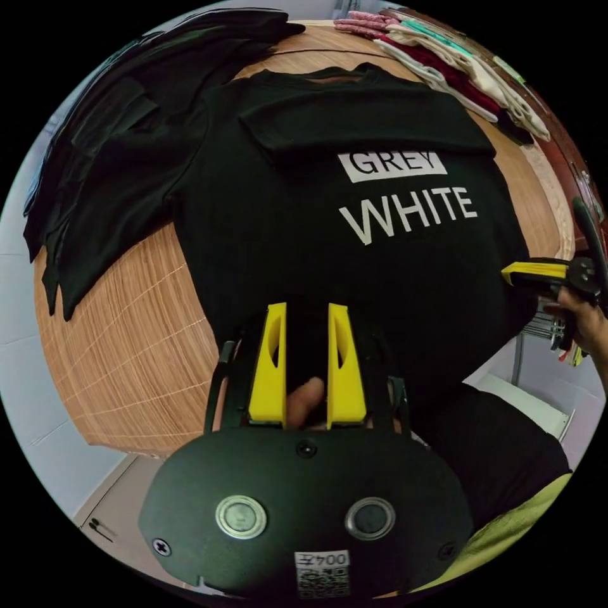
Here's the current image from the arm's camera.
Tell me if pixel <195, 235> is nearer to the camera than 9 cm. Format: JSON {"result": false}
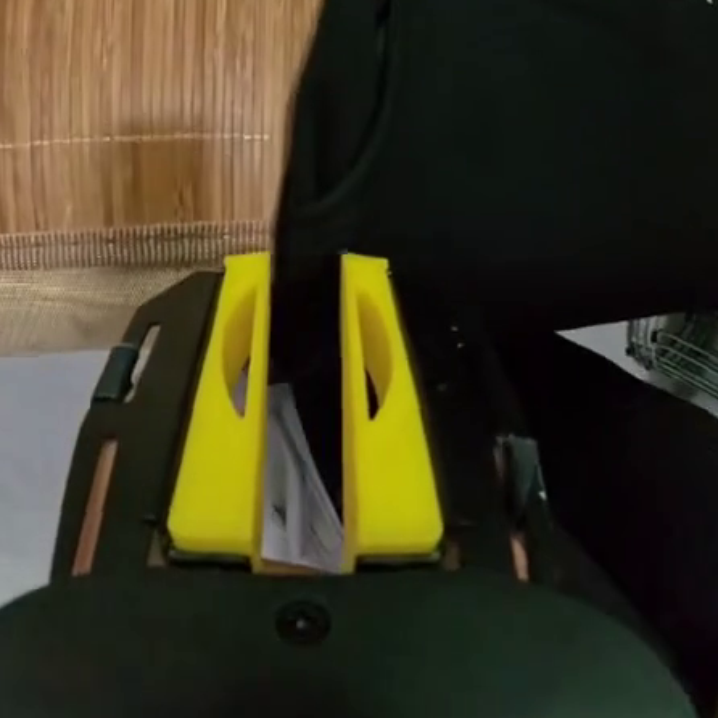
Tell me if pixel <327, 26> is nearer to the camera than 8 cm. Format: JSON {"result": false}
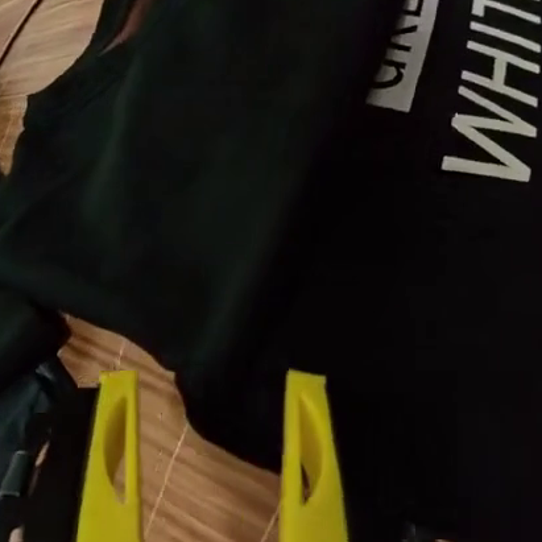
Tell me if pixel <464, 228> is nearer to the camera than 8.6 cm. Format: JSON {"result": false}
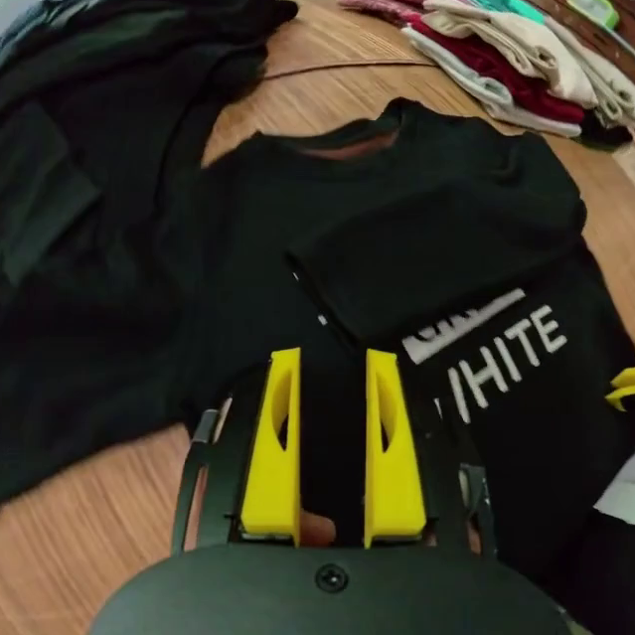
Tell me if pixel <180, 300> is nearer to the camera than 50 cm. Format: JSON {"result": true}
